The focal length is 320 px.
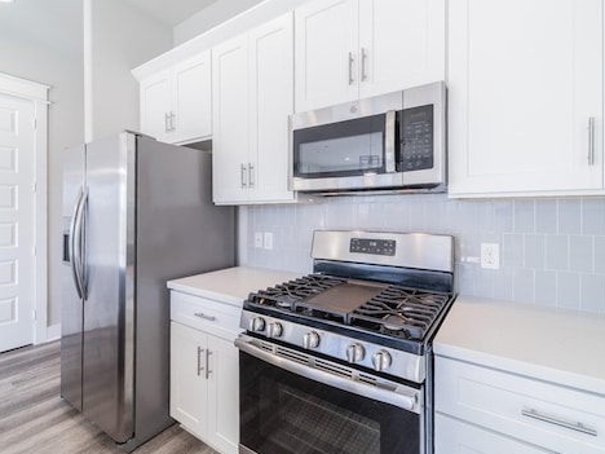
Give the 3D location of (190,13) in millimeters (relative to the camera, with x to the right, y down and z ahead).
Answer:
(-1026, -1970, 2906)

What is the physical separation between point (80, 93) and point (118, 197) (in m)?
2.69

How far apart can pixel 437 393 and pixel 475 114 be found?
1043 millimetres

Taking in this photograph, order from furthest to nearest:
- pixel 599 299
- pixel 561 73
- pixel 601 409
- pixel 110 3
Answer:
pixel 110 3 → pixel 599 299 → pixel 561 73 → pixel 601 409

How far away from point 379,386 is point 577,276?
3.26 feet

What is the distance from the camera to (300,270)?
7.20 ft

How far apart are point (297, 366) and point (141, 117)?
96.5 inches

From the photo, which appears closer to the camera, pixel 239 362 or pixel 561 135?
pixel 561 135

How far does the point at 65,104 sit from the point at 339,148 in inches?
139

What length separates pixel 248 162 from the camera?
2016 mm

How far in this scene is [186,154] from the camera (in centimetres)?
211

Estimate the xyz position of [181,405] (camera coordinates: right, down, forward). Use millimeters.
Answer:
(-710, 1047, 1978)

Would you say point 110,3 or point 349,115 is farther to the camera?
point 110,3

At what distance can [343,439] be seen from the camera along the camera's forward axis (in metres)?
1.20

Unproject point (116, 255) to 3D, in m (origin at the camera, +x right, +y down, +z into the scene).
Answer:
(-1.03, 0.15, 1.84)

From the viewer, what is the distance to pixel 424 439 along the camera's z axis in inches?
41.4

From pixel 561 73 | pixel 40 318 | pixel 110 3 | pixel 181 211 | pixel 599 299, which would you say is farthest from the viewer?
pixel 40 318

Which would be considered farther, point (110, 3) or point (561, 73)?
point (110, 3)

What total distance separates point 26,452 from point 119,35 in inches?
116

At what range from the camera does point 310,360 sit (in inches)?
48.9

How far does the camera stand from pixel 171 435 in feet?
6.67

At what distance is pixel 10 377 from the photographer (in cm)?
278

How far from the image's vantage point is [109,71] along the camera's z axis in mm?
2564
